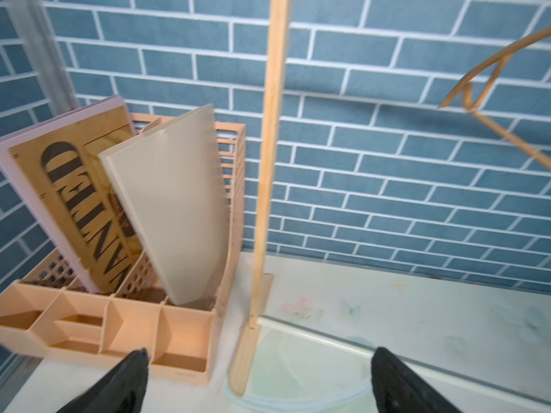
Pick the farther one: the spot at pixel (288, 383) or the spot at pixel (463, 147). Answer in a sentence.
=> Of the spot at pixel (288, 383) and the spot at pixel (463, 147), the one sitting further away is the spot at pixel (463, 147).
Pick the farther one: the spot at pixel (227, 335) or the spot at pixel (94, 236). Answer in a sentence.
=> Of the spot at pixel (227, 335) and the spot at pixel (94, 236), the one sitting further away is the spot at pixel (227, 335).
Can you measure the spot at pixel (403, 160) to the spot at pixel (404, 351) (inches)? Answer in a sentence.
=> The straight-line distance between the spot at pixel (403, 160) and the spot at pixel (404, 351) is 12.7 in.
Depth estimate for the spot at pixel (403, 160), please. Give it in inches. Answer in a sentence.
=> Judging by eye, the spot at pixel (403, 160) is 17.5 in from the camera.
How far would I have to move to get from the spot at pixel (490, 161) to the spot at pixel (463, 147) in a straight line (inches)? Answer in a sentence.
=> From the spot at pixel (490, 161) to the spot at pixel (463, 147) it is 2.5 in.
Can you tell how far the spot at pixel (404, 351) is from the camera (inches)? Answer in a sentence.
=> The distance from the camera to the spot at pixel (404, 351) comes out to 16.7 in.
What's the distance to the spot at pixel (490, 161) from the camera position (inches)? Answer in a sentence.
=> In camera coordinates, the spot at pixel (490, 161) has a depth of 17.6 in.
